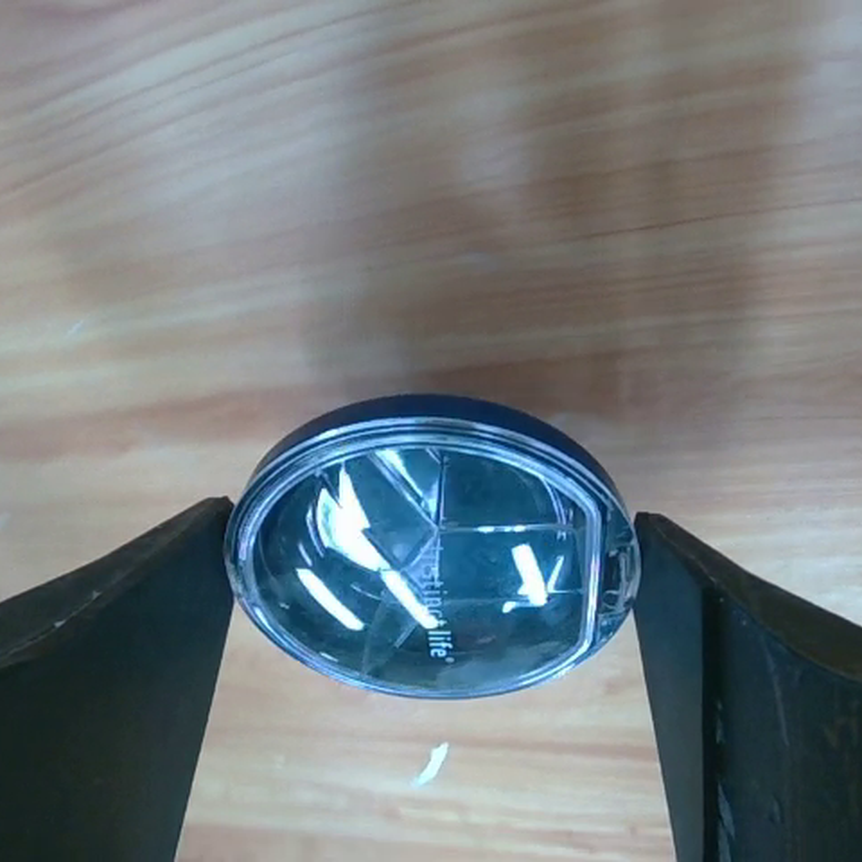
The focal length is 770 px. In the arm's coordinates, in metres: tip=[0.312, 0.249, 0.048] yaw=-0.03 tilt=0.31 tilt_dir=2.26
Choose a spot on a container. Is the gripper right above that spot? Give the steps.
Container: pixel (431, 557)
Where the gripper would land: (434, 519)
Error right in the image ≈ 0.002 m
Error up in the image ≈ -0.002 m
Image right, in the arm's axes = (cos(yaw), sin(yaw)) = (cos(-0.03), sin(-0.03)) = (1.000, -0.030)
Image up, in the arm's axes = (-sin(yaw), cos(yaw)) = (0.030, 1.000)
Move = error right * image right + error up * image up = 0.002 * (1.000, -0.030) + (-0.002) * (0.030, 1.000) = (0.002, -0.002) m
Target = tip + move = (0.312, 0.249) + (0.002, -0.002) = (0.314, 0.247) m
Distance to move = sqrt(0.002^2 + (-0.002)^2) = 0.003 m
Lined up (within 0.02 m)? 0.003 < 0.02, so yes
